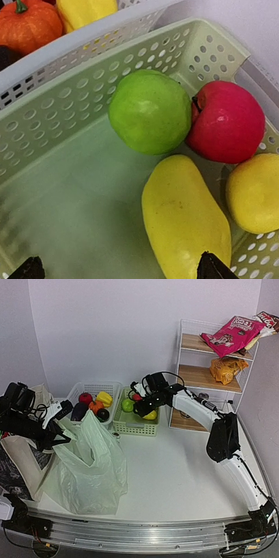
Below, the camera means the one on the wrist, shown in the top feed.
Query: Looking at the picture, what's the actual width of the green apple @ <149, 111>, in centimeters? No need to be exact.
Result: 7 cm
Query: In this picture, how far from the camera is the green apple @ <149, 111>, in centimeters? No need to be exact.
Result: 17 cm
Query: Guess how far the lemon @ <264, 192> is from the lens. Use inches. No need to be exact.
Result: 6 in
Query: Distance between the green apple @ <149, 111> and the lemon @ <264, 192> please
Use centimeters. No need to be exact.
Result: 11 cm
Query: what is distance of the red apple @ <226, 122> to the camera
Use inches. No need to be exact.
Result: 7 in
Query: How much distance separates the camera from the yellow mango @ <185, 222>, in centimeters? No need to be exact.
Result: 16 cm
